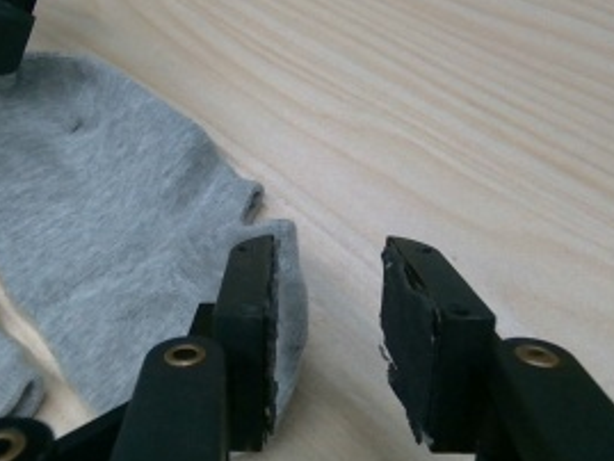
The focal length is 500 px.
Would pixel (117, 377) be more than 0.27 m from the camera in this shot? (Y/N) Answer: N.
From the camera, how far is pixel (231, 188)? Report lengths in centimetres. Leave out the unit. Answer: 16
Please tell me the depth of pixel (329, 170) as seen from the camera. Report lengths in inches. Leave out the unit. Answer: 7
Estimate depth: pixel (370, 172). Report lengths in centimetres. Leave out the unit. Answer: 17
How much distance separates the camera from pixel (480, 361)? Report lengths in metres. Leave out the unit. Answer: 0.07
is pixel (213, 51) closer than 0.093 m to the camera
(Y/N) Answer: N.
